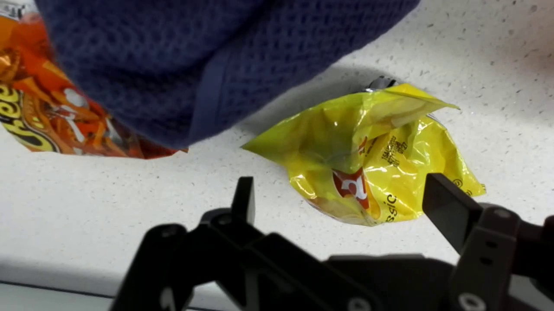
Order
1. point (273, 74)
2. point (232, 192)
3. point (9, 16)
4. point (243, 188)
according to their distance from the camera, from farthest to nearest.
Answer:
point (232, 192)
point (9, 16)
point (243, 188)
point (273, 74)

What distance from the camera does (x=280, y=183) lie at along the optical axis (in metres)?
0.273

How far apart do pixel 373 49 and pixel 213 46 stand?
11.7 cm

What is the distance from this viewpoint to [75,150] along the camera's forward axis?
18.8 centimetres

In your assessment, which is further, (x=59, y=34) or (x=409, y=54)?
(x=409, y=54)

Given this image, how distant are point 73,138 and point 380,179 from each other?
192 millimetres

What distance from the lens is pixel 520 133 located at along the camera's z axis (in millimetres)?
224

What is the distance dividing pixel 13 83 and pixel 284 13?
14.7 cm

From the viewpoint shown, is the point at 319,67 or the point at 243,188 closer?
the point at 319,67

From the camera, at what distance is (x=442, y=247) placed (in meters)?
0.333

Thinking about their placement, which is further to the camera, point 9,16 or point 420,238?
point 420,238

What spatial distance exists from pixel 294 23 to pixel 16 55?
0.459ft

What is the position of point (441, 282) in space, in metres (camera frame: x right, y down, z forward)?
(0.044, 0.035, 0.086)

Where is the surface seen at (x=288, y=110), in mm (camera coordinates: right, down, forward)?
(6, -31, 219)

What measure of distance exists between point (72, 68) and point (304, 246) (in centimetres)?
28.8

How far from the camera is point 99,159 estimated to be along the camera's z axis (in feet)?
0.862

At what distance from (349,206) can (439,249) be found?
0.176m

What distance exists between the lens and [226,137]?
0.238m

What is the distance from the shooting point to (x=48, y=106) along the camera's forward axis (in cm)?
16.3

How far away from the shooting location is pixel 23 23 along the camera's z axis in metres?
0.152

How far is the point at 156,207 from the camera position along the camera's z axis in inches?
12.07

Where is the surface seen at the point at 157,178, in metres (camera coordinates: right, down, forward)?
(-0.105, 0.020, 0.275)

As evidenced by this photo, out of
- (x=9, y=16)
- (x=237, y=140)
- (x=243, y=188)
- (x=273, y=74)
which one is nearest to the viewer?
(x=273, y=74)
